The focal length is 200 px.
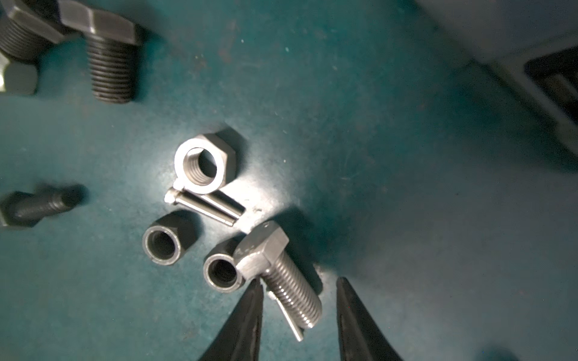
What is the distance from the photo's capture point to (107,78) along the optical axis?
0.086m

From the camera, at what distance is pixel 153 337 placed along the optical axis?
0.132 m

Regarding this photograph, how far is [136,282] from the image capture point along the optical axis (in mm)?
125

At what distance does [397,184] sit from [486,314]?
0.260 feet

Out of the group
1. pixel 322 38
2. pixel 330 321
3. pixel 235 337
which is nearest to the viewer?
pixel 235 337

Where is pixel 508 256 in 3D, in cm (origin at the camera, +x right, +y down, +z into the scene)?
(10.0, 3.7, 9.6)

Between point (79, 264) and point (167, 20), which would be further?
point (79, 264)

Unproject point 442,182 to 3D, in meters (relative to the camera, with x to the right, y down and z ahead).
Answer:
(0.067, 0.004, 0.094)

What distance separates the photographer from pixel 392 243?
10.2 cm

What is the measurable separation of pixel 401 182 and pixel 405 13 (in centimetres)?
6.7

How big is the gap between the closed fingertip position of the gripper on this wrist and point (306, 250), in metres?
0.019

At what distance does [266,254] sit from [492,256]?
107 millimetres

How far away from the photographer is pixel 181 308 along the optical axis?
0.410 ft

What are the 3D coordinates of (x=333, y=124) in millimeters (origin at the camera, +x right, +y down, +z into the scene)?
(17, -22, 95)

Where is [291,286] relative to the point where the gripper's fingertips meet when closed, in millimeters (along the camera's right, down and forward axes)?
(-2, -1, 0)

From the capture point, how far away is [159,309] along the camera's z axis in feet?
0.417

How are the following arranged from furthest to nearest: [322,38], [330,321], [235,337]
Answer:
[330,321], [322,38], [235,337]

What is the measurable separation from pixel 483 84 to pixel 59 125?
8.28 inches

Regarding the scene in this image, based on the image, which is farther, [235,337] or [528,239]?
[528,239]

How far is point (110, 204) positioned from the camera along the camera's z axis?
0.116 metres

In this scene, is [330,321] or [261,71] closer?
[261,71]

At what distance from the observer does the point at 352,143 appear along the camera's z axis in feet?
0.312

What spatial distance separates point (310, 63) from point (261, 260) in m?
0.083

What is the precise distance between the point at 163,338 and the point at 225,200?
4.03 inches

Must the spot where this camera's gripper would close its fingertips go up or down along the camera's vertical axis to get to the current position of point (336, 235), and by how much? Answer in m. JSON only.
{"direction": "up", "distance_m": 0.021}

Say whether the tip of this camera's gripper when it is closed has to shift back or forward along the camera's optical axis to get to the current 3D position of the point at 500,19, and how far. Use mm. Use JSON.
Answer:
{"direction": "back", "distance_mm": 35}

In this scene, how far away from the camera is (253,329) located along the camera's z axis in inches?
3.00
